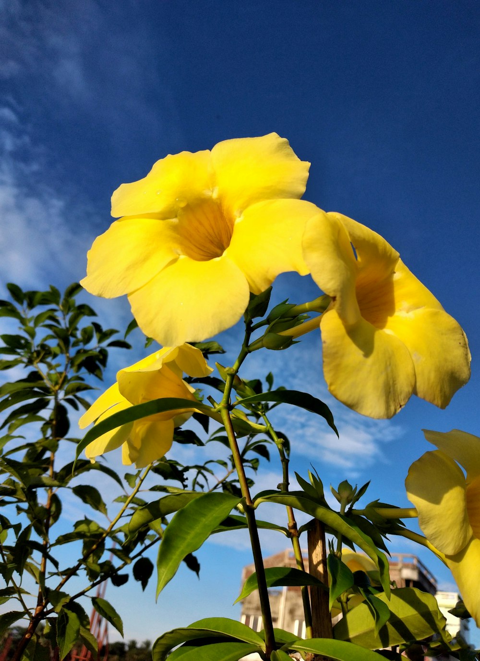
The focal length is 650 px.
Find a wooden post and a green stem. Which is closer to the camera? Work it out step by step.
Wooden post: at (323, 576), depth ≈ 37.6 cm
Green stem: at (247, 496), depth ≈ 33.6 cm
Compare the depths: 33.6 < 37.6
Closer to the camera: green stem
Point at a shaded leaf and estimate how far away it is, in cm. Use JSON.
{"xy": [399, 622], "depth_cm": 39.1}
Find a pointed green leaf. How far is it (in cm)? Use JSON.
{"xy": [332, 524], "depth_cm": 34.3}
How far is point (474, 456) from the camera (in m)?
0.374
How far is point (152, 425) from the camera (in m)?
0.384
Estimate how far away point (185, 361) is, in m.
0.376
